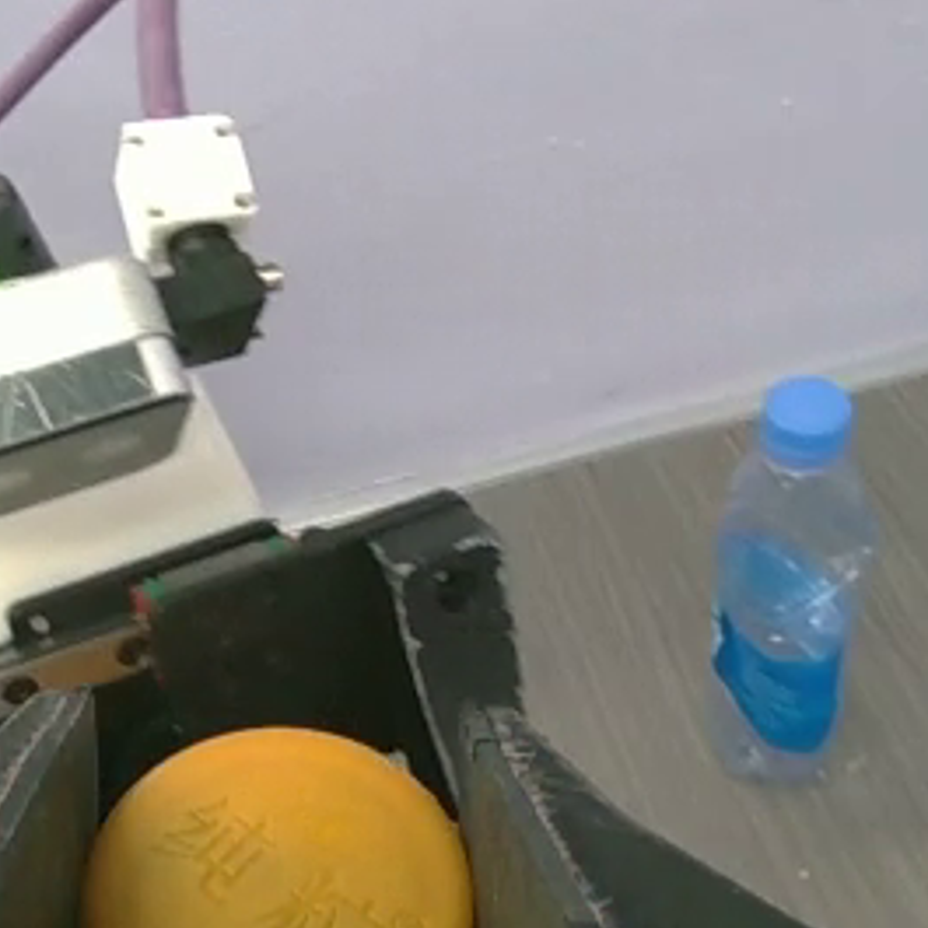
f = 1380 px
If you had to point to where the orange-amber cap at x=278, y=915 isn't, would you point right or left of centre?

right

Does a tool sliding straight from the blue cap at x=800, y=411 to the orange-amber cap at x=278, y=915 move toward the image's left edge?

yes

